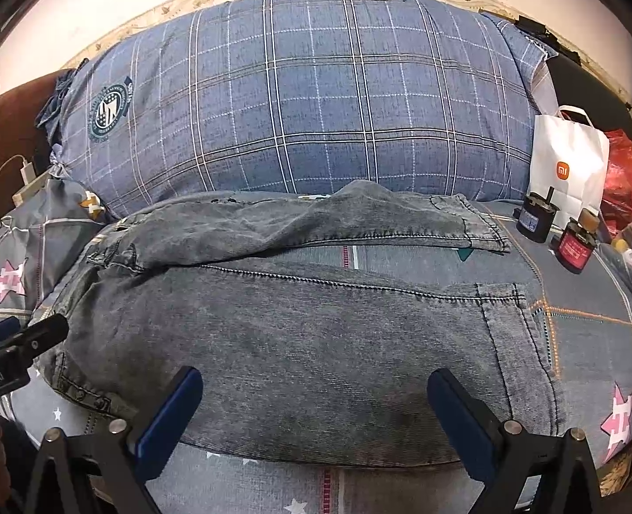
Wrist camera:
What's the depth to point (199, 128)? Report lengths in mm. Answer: Point (199, 128) sits about 454 mm away.
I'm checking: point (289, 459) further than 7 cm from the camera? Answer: yep
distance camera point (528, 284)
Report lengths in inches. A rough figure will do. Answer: 10 in from the camera.
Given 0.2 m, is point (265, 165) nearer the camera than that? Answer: nope
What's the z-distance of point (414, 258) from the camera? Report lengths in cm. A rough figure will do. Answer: Roughly 29 cm from the viewpoint.
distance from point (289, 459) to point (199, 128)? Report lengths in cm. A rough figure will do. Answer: They're about 54 cm apart.
